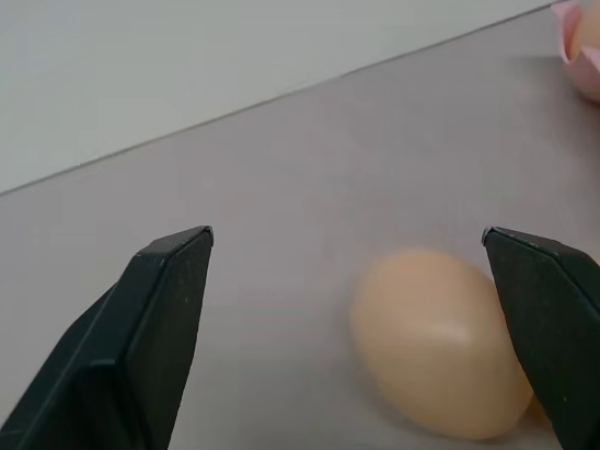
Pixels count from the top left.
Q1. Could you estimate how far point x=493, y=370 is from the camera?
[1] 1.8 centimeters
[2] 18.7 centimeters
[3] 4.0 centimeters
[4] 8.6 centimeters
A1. 4

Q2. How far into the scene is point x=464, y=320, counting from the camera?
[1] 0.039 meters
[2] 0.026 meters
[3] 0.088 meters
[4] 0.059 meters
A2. 3

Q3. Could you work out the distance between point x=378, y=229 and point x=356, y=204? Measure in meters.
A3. 0.013 meters.

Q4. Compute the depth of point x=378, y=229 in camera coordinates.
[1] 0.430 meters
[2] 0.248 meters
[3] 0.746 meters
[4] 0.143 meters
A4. 4

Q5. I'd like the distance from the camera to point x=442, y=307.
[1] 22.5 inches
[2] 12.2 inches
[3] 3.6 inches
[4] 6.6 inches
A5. 3

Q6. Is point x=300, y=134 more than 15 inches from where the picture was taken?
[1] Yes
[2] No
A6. 2

